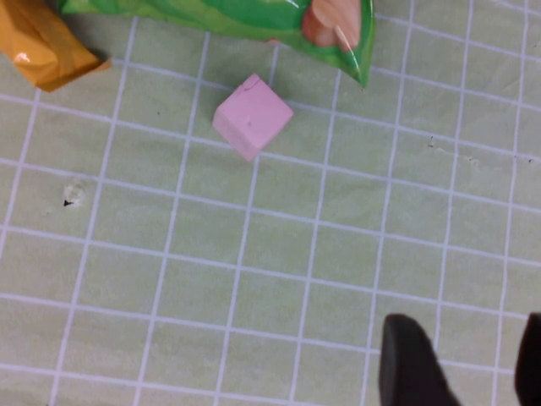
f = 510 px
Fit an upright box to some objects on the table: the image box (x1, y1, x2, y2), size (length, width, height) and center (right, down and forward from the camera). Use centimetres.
1. pink cube: [213, 74, 293, 162], [3.7, 3.7, 3.5], [-1.3, -5.2, 33.3] cm

